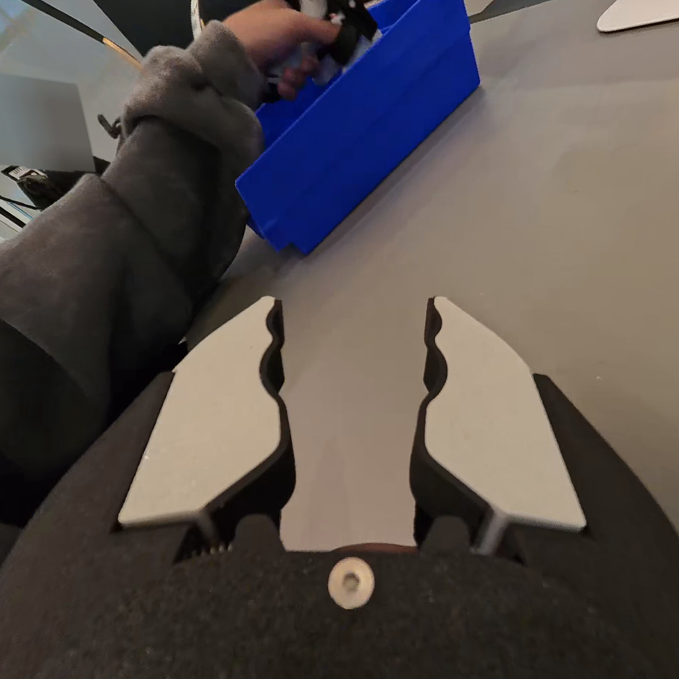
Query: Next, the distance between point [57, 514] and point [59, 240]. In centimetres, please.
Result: 36.5 cm or so.
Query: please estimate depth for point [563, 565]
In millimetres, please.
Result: Estimated at 55 mm.
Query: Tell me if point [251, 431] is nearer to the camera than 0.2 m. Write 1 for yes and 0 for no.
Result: 1
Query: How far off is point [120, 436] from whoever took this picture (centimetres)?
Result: I'd say 7.7 cm.
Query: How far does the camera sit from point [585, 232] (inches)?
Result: It's 8.0 in away.
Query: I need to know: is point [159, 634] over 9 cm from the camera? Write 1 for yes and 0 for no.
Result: 0
